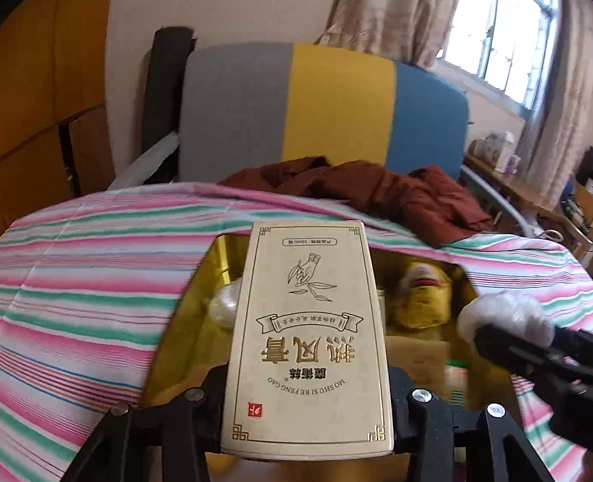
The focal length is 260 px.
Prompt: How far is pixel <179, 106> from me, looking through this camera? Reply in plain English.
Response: Pixel <179, 106> has a depth from the camera of 32.7 in.

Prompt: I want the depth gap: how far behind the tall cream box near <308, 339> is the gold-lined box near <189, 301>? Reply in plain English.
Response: Relative to the camera, the gold-lined box near <189, 301> is deeper than the tall cream box near <308, 339> by 4.6 in.

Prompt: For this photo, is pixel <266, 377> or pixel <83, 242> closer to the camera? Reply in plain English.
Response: Measured from the camera, the closer of pixel <266, 377> and pixel <83, 242> is pixel <266, 377>.

